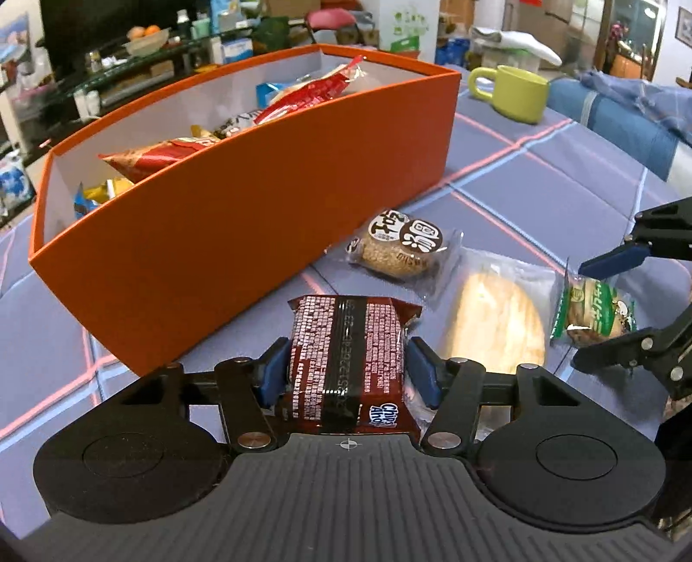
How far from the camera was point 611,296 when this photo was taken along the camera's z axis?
16.1 cm

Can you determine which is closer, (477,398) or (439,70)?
(477,398)

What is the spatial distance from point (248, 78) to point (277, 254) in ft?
0.644

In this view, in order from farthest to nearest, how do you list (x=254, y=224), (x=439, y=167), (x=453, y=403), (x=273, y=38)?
(x=273, y=38) → (x=439, y=167) → (x=254, y=224) → (x=453, y=403)

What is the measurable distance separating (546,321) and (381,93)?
16.6 cm

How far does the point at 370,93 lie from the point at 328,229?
87 mm

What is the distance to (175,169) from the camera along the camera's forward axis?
0.349 ft

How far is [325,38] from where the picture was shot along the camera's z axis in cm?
135.4

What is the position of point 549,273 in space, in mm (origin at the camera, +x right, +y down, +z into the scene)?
(143, 2, 204)

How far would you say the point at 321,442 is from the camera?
0.061 meters

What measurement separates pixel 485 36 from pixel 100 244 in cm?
263.7

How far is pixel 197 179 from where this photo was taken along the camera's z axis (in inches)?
4.55

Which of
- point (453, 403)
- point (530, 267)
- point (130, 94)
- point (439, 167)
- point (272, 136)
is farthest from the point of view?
point (130, 94)

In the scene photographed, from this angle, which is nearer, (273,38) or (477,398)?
(477,398)

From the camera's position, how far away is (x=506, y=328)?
157 millimetres

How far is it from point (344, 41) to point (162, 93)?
5.244ft

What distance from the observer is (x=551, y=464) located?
4.7 cm

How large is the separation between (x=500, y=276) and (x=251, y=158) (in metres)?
0.159

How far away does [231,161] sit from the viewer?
123 mm

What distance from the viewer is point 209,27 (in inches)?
41.46

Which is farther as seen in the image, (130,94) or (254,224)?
(130,94)

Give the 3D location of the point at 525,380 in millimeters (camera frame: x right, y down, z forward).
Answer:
(53, 33, 84)

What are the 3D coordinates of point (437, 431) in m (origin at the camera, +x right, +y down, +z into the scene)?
(0.019, 0.036, 0.064)
